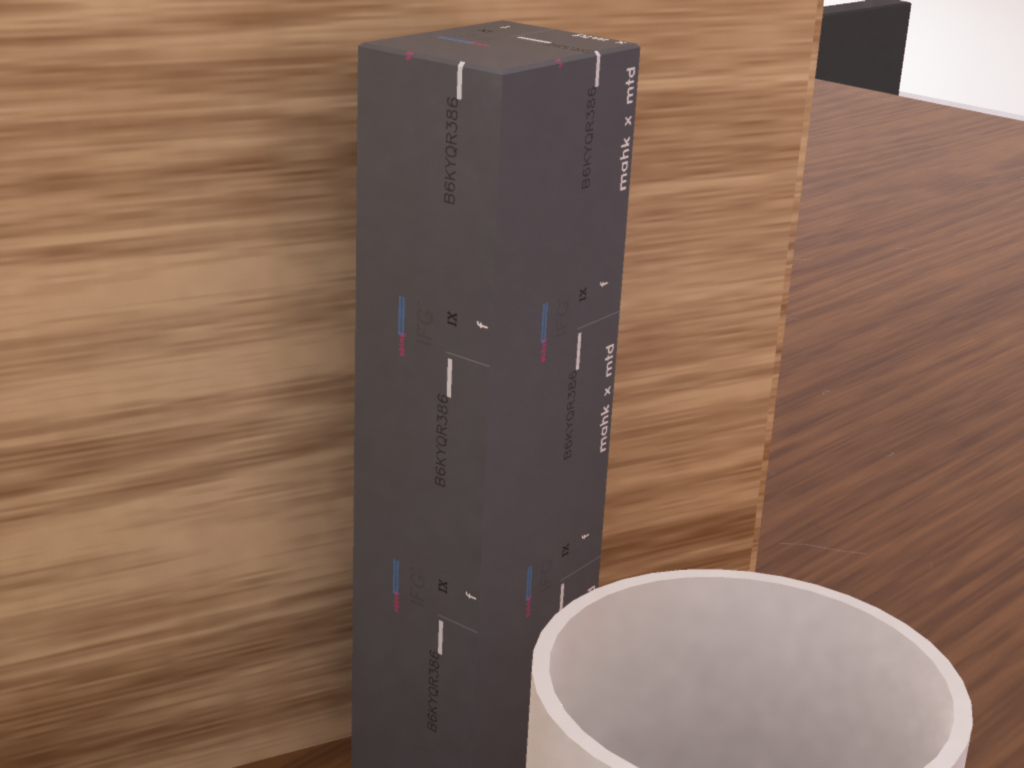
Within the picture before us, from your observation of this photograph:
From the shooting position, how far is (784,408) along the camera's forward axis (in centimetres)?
63.8

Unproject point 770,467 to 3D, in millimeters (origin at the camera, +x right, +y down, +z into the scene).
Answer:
(98, 32, 584)

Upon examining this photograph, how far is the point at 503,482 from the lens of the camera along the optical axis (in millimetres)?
331

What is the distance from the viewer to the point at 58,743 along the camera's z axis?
0.371m

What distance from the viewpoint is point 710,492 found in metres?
0.445

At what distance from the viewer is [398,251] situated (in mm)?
322

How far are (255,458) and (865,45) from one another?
314.5 cm

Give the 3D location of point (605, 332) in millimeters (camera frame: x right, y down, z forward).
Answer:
(21, -12, 348)

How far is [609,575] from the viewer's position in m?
0.438

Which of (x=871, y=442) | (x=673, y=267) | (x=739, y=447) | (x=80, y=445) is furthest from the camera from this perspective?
(x=871, y=442)

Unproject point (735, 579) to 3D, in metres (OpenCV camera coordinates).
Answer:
(0.044, 0.038, 0.302)

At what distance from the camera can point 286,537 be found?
1.251 feet

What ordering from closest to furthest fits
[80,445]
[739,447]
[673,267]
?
[80,445], [673,267], [739,447]

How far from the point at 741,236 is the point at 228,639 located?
17.1cm

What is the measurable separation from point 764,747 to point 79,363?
0.168 meters

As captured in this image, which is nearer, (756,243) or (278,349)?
(278,349)

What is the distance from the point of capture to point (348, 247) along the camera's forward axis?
0.361 m

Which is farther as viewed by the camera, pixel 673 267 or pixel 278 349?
pixel 673 267

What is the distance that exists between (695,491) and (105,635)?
169 millimetres

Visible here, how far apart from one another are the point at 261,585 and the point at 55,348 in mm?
83

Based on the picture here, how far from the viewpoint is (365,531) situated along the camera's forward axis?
0.353m

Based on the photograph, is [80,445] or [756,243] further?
[756,243]

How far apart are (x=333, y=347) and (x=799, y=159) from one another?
0.142 metres
